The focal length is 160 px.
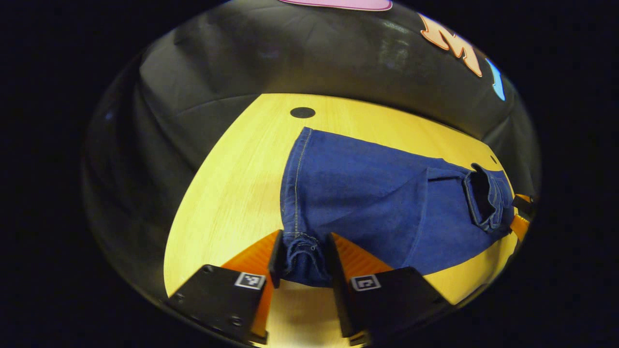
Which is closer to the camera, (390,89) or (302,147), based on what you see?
(302,147)

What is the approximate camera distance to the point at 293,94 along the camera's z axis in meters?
0.36

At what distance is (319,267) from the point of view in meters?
0.10

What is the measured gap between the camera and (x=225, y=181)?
0.18 meters

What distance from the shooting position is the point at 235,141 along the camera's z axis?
0.23 meters

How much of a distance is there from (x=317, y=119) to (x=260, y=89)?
0.712ft

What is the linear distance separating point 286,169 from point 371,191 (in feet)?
0.34

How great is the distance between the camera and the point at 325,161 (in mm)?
193

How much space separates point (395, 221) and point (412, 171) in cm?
10.1

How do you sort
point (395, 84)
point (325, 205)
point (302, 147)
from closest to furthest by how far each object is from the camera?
point (325, 205), point (302, 147), point (395, 84)

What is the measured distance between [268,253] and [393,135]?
1.021 feet

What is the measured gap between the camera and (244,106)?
14.98 inches

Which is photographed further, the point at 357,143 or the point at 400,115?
the point at 400,115

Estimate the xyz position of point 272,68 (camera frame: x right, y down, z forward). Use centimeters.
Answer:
(-8.8, -30.5, 28.7)

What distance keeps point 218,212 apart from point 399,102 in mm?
509

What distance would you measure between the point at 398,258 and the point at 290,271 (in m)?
0.10

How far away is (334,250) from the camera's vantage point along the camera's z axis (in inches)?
3.69

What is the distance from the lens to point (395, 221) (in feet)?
0.45

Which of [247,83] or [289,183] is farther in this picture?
[247,83]

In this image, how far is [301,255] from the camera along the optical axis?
11.1cm

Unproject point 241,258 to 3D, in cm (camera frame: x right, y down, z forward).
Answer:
(-4.1, 5.7, 7.6)

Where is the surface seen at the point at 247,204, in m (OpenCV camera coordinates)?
(-0.071, 0.036, 0.168)

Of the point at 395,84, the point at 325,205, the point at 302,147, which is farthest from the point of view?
the point at 395,84
